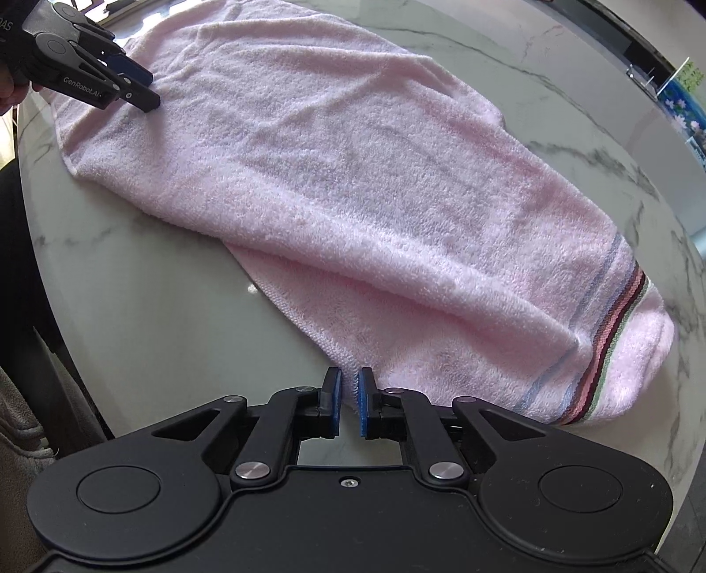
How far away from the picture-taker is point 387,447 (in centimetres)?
17.0

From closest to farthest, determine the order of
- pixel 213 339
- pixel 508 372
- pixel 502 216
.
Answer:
pixel 508 372 → pixel 213 339 → pixel 502 216

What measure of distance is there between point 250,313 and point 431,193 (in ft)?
0.468

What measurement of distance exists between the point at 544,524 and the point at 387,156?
23.0cm

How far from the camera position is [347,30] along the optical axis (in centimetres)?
26.3

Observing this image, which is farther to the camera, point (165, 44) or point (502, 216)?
point (165, 44)

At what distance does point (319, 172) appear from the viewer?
210 millimetres

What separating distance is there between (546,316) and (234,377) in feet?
0.584

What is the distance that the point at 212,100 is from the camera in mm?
220

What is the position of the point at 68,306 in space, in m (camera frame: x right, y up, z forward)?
(-0.200, -0.007, 0.171)

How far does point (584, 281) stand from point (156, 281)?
0.919 ft

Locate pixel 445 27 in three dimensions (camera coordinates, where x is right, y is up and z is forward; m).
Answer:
(0.133, 0.374, 0.331)

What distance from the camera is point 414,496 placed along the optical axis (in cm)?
5.1

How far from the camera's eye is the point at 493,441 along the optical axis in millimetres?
65

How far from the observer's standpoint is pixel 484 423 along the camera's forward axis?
7.5cm

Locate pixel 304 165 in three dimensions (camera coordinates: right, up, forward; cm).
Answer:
(-3.1, 8.9, 21.0)

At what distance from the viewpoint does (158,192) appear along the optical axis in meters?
0.192

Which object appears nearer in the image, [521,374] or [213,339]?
[521,374]

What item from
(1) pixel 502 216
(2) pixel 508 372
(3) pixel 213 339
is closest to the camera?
(2) pixel 508 372

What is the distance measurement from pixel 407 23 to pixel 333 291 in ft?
1.302

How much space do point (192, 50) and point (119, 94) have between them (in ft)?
0.469

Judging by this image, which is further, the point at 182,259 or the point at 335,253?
the point at 182,259

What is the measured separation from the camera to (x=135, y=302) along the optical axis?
179mm
